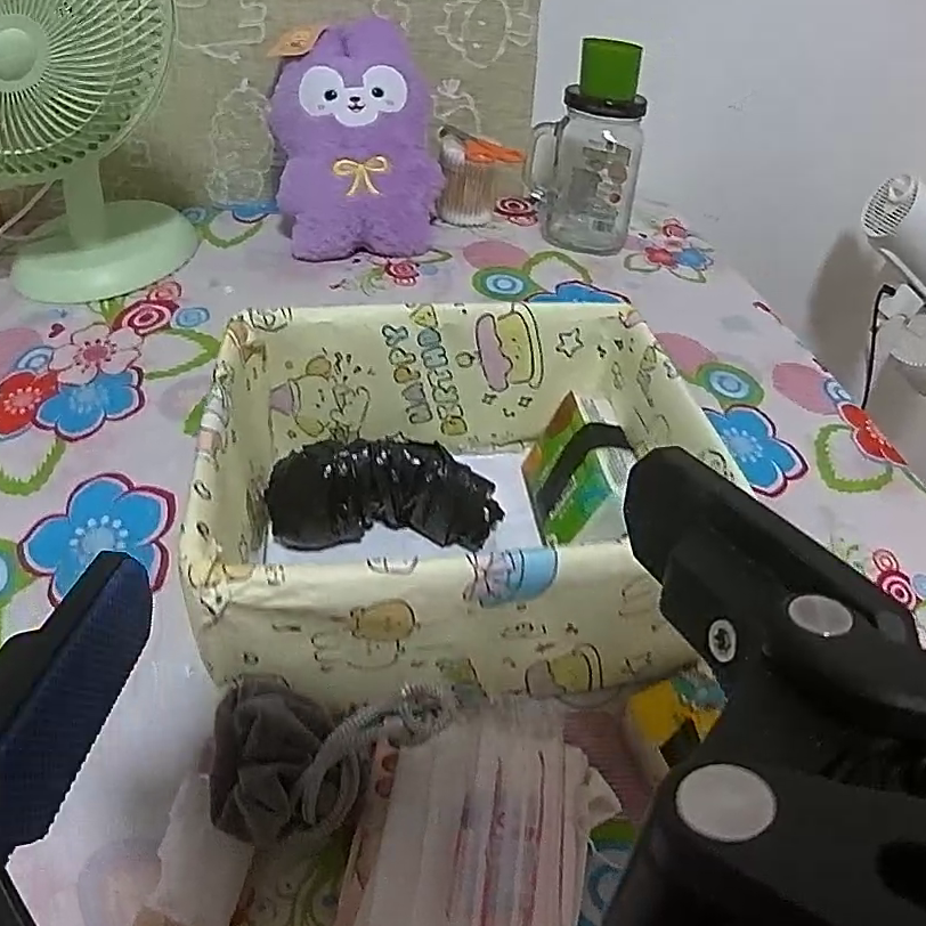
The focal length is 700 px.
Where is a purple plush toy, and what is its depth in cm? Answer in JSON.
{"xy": [354, 104], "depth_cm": 55.4}
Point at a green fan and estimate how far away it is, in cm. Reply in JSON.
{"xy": [24, 38], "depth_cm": 35.6}
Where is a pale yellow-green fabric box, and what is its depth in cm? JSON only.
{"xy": [468, 376], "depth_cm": 34.1}
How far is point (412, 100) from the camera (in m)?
0.572
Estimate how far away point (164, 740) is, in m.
0.238
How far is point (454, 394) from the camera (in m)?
0.346
